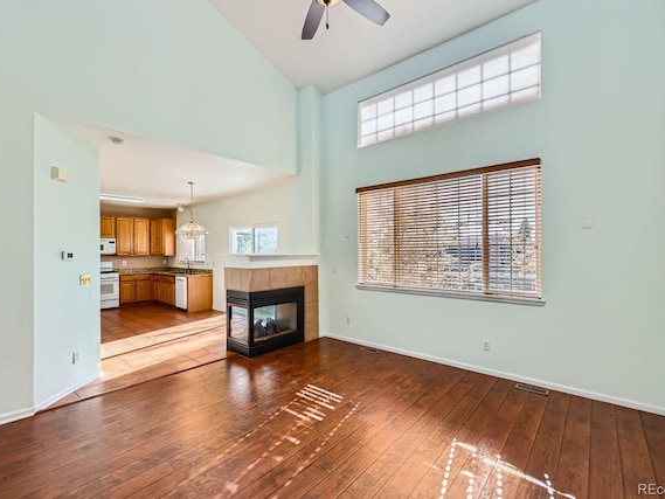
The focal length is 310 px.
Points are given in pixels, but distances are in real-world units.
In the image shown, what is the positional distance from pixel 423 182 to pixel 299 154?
2.18 m

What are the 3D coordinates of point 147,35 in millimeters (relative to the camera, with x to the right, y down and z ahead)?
(-1963, -2279, 3370)

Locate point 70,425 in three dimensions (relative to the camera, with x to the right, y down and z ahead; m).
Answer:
(-2.12, 1.43, 2.58)

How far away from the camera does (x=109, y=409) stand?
2.85 metres

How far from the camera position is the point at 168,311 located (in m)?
7.28

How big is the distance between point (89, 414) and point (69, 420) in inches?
5.2

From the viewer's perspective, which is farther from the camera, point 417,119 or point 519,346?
point 417,119

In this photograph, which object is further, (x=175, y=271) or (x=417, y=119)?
(x=175, y=271)

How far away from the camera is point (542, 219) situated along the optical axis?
3.13 m

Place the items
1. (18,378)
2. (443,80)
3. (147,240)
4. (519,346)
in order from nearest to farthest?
(18,378) < (519,346) < (443,80) < (147,240)

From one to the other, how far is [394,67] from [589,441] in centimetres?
457

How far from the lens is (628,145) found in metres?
2.72

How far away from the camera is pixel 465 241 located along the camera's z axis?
144 inches

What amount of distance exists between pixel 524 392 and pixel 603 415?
0.61 meters

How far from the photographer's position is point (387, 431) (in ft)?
8.06

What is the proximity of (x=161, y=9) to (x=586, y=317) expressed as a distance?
17.8 feet

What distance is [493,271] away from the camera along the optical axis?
3465 mm

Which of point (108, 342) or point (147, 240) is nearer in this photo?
point (108, 342)

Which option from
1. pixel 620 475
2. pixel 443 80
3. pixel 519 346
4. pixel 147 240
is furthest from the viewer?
pixel 147 240

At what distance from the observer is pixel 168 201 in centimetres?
754

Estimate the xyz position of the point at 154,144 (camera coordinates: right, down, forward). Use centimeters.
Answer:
(-199, -118, 355)

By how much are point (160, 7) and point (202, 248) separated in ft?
17.6

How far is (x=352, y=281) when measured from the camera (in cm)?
476
